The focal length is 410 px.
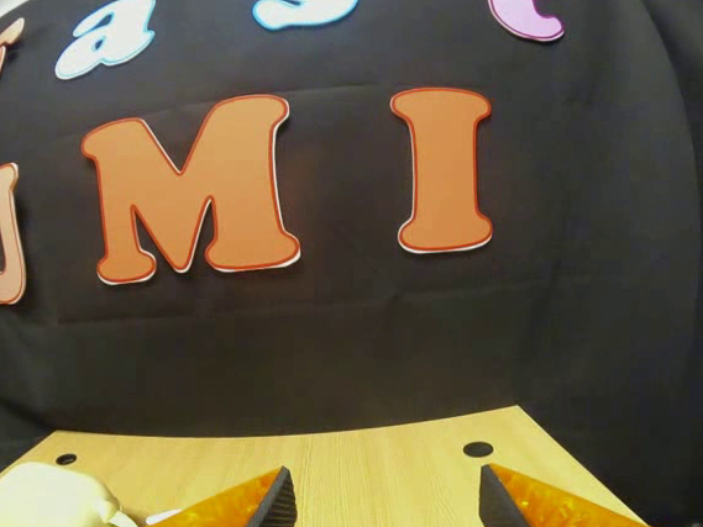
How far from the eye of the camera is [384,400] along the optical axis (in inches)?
27.44

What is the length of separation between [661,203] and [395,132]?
1.621 feet

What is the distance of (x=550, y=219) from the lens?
0.644 m

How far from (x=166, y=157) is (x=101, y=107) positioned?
0.634 feet

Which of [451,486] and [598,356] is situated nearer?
[451,486]

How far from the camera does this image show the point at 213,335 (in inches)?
25.52

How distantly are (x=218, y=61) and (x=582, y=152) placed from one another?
665mm

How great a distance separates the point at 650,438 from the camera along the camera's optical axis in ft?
1.781

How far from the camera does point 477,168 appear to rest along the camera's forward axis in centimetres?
61.6

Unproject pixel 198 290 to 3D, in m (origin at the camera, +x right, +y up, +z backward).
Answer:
(-0.258, -0.047, -0.629)

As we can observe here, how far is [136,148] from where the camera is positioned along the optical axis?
571 millimetres

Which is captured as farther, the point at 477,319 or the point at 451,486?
the point at 477,319

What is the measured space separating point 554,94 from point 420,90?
256mm

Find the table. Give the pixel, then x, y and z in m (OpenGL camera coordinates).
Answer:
(398, 486), at (0.067, -0.382, -0.506)

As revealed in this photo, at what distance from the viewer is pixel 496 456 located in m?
0.548

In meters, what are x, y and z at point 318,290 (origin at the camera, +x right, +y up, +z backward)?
(-0.055, -0.050, -0.643)

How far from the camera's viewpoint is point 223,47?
0.547m
